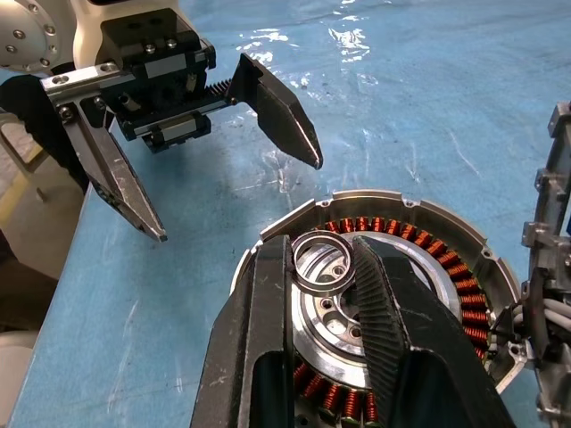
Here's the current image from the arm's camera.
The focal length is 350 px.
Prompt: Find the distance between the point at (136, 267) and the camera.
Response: Approx. 180 millimetres.

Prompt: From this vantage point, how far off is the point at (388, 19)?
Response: Approx. 371 millimetres.

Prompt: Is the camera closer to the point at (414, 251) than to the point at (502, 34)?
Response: Yes.

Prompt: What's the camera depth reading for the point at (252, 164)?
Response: Approx. 227 millimetres.

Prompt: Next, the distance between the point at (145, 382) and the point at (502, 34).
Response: Approx. 383 millimetres.

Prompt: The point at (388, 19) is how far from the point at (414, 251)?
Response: Approx. 339 millimetres.

